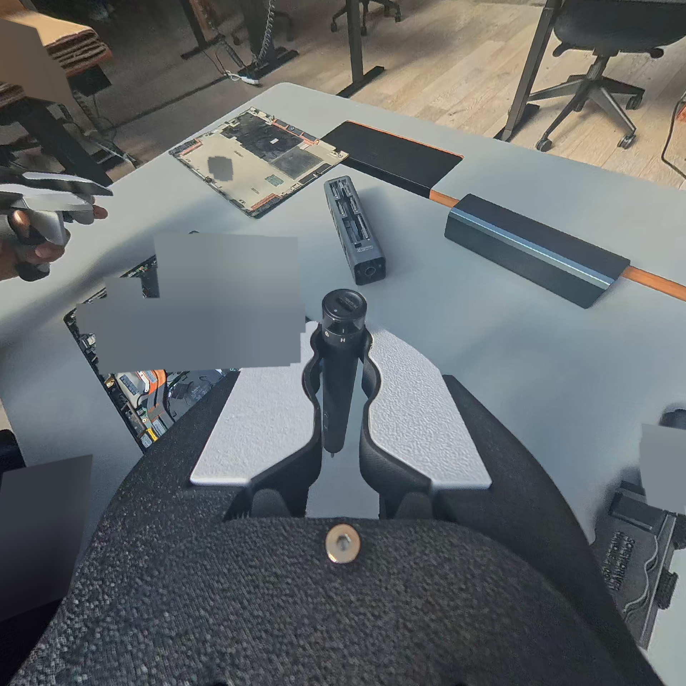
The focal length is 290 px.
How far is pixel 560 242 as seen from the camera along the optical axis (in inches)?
11.70

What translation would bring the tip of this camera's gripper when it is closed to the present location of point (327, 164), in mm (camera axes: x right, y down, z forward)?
(-26, -300, 351)

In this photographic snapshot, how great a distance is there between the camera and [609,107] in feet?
4.91

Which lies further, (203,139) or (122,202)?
(203,139)

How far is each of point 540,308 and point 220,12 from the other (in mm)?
5382

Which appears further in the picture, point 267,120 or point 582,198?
point 267,120

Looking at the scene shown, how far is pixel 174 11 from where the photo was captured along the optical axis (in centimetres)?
398.4

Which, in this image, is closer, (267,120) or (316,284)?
(316,284)

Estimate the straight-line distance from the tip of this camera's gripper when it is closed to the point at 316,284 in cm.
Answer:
24.0

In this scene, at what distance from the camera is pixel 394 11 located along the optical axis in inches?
116.50

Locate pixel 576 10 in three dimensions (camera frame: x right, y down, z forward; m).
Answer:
(1.012, -1.437, 1.245)

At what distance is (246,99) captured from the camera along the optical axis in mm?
2471

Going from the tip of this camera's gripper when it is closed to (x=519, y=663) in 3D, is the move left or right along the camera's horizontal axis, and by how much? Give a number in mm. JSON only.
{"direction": "right", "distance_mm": 24}

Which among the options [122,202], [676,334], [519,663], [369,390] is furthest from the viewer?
[122,202]

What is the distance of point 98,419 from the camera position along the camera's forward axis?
322 mm

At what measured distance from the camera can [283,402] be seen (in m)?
0.08

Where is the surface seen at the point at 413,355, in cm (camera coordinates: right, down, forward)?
(2.5, 0.5, 10.3)

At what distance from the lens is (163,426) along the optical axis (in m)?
0.29

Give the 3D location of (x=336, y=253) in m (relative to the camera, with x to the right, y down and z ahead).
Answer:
(-0.010, -0.122, 0.394)

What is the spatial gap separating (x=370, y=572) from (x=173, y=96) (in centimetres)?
389.7

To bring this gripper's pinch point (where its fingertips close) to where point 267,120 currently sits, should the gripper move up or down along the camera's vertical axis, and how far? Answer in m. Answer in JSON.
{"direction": "up", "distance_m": 0.456}

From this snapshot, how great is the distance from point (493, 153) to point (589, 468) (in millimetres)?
456

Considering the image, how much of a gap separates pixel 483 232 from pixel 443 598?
360 millimetres

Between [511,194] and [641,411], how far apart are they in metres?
0.31

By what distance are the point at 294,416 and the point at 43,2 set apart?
19.672ft

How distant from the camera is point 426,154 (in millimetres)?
474

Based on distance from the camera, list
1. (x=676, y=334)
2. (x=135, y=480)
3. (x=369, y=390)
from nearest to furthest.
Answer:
(x=135, y=480) → (x=369, y=390) → (x=676, y=334)
